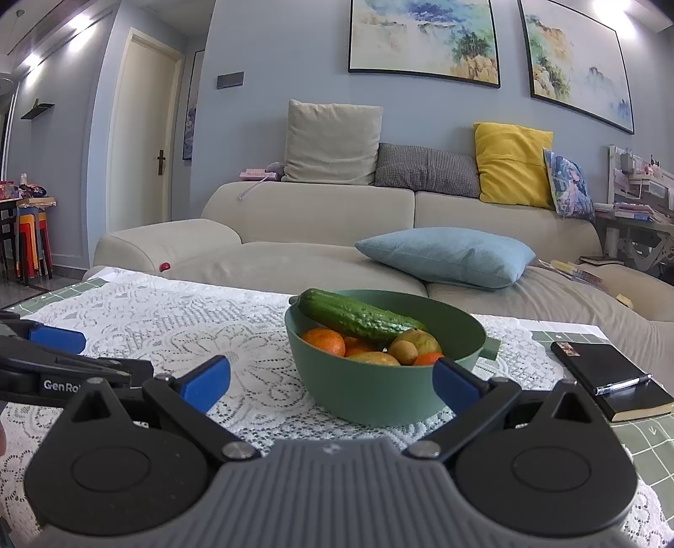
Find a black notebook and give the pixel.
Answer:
(610, 381)

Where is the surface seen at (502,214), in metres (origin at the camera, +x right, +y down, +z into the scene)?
(0.750, -0.306, 1.224)

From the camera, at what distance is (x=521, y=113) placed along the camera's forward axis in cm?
124.0

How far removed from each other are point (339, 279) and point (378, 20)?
148.5cm

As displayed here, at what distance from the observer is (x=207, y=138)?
158.0cm

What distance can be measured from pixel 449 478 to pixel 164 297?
0.620m

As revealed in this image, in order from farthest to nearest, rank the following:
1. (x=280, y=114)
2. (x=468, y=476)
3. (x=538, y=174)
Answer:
(x=280, y=114), (x=538, y=174), (x=468, y=476)

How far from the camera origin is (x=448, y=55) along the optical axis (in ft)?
4.023

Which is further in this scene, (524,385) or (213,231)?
(213,231)

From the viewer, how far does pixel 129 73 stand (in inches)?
72.09

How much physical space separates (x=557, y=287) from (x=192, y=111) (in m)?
3.142

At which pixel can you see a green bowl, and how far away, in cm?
(371, 392), 22.5 cm

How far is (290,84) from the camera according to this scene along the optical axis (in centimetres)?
142.7

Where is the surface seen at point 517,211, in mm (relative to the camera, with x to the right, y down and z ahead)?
(833, -327, 1217)

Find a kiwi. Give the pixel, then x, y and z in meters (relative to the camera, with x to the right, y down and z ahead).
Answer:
(402, 352), at (0.062, 0.060, 0.273)

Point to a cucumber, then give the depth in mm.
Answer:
(358,318), 321 mm

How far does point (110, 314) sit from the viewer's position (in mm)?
452

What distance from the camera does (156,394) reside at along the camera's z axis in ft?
0.243

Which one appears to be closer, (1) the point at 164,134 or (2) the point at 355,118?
(2) the point at 355,118

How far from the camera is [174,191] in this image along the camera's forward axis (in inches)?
110.20

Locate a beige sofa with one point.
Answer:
(319,223)

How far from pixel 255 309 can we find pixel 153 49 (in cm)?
310.1
